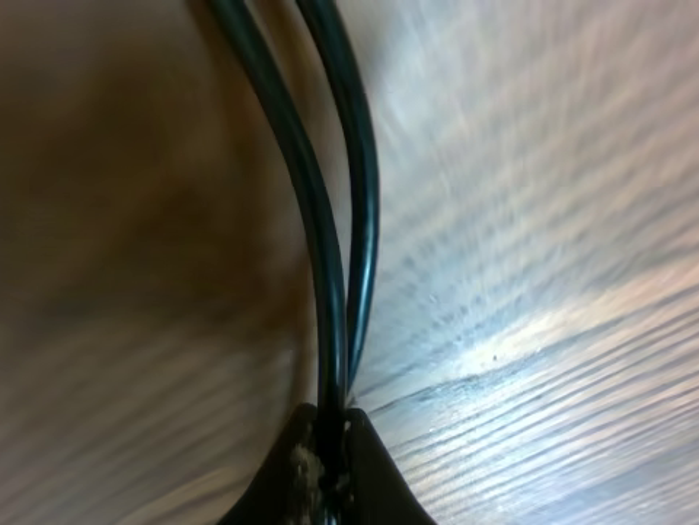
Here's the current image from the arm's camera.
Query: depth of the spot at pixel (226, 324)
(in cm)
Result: approximately 10.5 centimeters
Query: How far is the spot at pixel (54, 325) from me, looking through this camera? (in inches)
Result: approximately 3.9 inches
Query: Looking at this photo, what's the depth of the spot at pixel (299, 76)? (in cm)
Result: approximately 8.5 centimeters
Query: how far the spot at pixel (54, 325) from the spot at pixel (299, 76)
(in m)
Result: approximately 0.073 meters
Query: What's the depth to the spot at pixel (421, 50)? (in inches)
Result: approximately 3.4 inches
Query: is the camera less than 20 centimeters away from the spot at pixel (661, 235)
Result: yes
